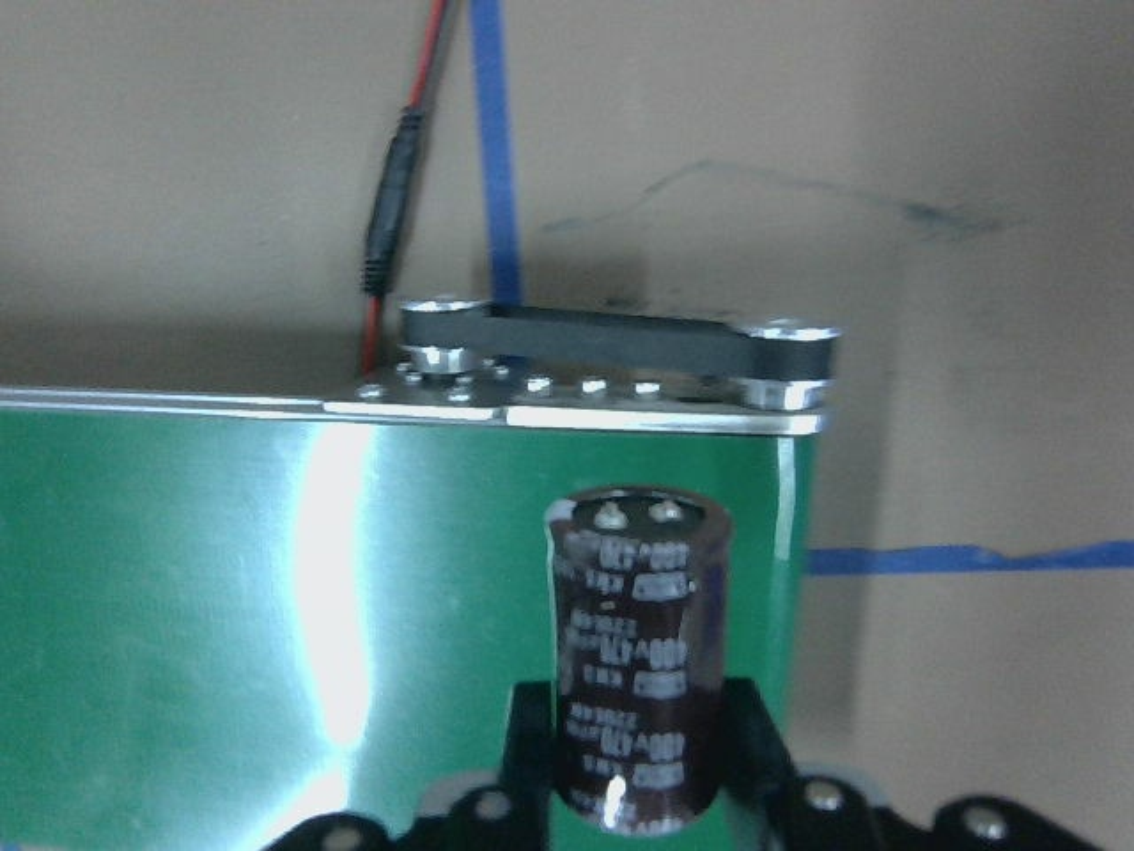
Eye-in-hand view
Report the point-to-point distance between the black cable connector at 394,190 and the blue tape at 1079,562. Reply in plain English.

The distance of the black cable connector at 394,190 from the blue tape at 1079,562 is about 25.3 cm.

